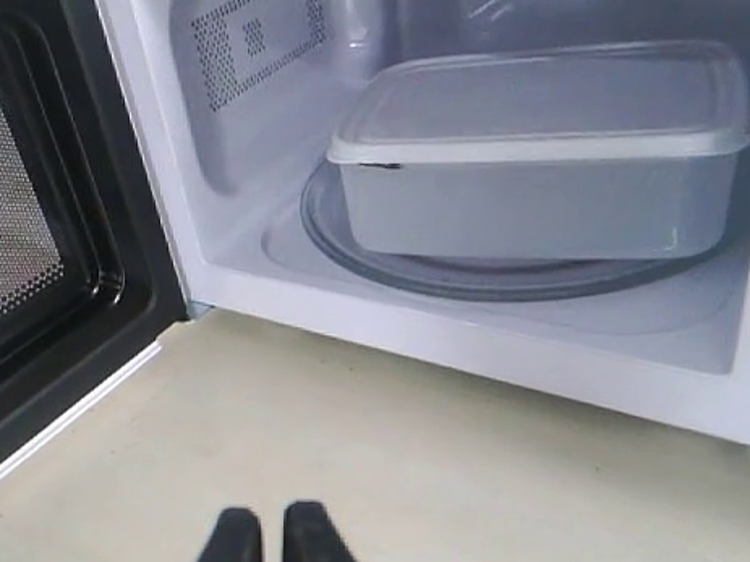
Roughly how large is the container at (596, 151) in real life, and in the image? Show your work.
Actual size ≈ 17.5 cm
Edge pixels: (331, 150), (742, 150)
Apparent size = 742 − 331 = 411 px
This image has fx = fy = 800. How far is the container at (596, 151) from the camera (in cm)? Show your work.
Distance from the camera = focal length × actual size / apparent size = 800 × 17.5 / 411 = 34.1 cm
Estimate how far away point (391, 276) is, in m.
0.41
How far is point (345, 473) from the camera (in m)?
0.39
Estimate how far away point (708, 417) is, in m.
0.33
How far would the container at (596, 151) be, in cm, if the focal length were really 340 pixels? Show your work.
Distance from the camera = focal length × actual size / apparent size = 340 × 17.5 / 411 = 14.5 cm
